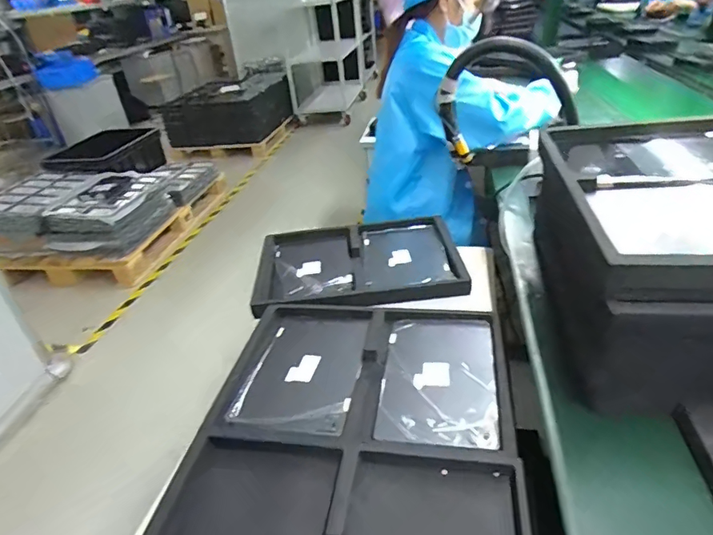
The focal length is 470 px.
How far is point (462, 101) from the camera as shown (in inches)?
41.54

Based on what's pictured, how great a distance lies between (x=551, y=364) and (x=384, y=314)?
0.33 m

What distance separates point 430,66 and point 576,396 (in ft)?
2.97

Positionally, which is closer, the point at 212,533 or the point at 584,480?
the point at 584,480

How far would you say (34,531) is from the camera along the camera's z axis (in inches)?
51.07

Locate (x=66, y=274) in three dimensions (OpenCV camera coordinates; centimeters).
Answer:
(-123.9, 2.9, 200.1)

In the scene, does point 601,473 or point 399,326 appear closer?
point 601,473

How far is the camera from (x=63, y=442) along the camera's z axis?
4.540ft

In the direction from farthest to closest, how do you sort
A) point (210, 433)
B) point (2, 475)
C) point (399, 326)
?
point (2, 475)
point (399, 326)
point (210, 433)

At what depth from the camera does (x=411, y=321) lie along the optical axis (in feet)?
2.72

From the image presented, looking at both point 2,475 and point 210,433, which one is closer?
point 210,433

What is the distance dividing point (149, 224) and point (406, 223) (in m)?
1.38

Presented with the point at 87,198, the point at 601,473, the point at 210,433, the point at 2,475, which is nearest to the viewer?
the point at 601,473

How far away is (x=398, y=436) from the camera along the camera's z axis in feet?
2.08

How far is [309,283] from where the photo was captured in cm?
95.1

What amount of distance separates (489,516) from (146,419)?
1.22m

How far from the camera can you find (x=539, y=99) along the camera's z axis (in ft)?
3.87

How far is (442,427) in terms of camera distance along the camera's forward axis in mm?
641

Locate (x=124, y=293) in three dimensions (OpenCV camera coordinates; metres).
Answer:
(-0.954, 0.107, 1.923)

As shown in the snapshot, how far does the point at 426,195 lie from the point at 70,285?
164.9cm

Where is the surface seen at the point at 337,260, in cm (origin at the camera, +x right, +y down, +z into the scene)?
(-4.1, -1.4, 100.8)

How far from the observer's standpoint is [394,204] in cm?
129.3

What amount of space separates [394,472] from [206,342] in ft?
4.06
